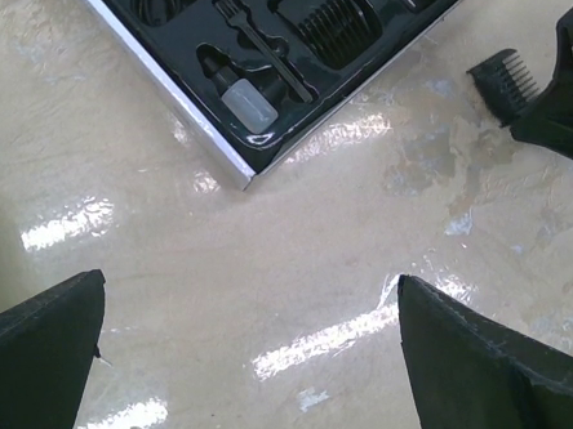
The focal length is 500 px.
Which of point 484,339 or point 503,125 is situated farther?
point 503,125

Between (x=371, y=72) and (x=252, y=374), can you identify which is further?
(x=252, y=374)

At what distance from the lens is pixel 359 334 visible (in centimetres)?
34.8

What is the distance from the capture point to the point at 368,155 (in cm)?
35.8

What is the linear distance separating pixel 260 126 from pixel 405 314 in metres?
0.180

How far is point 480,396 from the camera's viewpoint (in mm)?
90

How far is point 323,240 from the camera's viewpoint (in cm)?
34.8

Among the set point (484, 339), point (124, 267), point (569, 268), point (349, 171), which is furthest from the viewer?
point (569, 268)

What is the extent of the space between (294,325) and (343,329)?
0.112 feet

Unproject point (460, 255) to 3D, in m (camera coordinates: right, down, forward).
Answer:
(0.125, 0.029, 0.364)

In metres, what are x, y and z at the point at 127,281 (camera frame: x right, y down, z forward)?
(-0.103, 0.043, 0.324)

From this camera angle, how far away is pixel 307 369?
0.341 m

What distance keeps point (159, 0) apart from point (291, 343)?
0.798ft

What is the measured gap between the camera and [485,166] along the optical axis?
0.373 m

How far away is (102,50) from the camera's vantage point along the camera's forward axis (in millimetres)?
331

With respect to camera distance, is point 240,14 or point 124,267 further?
point 124,267

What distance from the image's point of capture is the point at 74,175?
32.3cm

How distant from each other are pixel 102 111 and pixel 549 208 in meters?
0.329

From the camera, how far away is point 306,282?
344 millimetres

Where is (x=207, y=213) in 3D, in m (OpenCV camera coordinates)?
(-0.053, -0.001, 0.336)

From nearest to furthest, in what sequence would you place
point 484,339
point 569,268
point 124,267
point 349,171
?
1. point 484,339
2. point 124,267
3. point 349,171
4. point 569,268

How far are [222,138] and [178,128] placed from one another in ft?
0.230

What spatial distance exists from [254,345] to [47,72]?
22.7 cm
